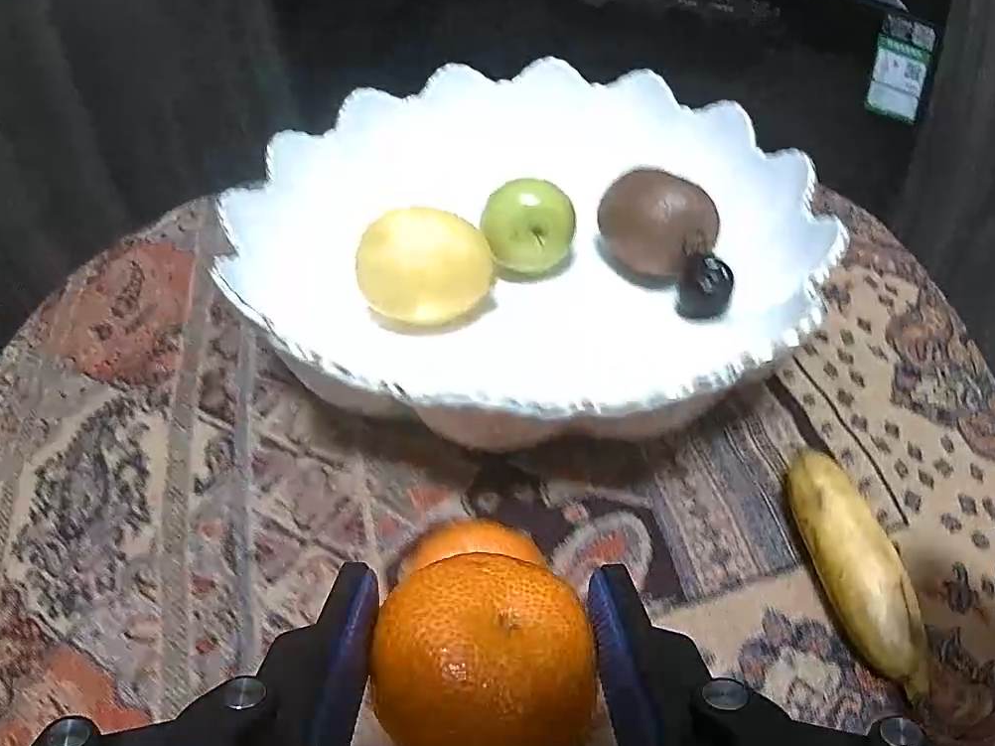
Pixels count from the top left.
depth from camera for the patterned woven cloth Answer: 0.235 m.
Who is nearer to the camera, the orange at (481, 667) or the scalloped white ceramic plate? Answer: It looks like the orange is nearer.
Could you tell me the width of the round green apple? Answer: Around 0.044 m across.
